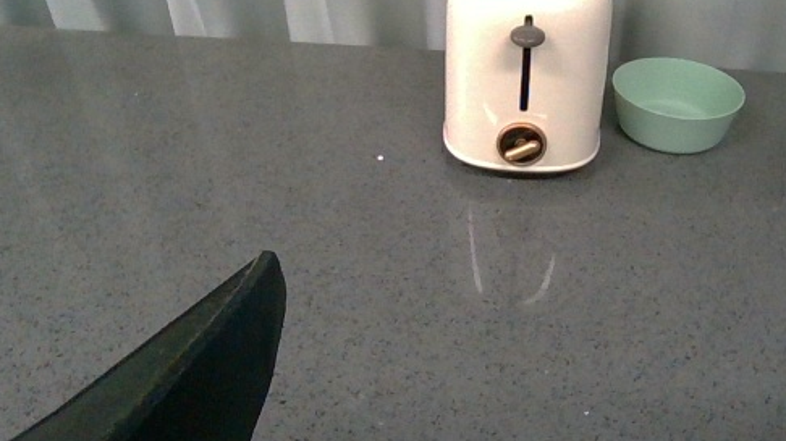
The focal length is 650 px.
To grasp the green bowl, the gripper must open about 11.3 centimeters.
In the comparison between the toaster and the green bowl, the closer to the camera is the toaster.
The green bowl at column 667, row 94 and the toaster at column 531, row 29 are 25.9 centimeters apart.
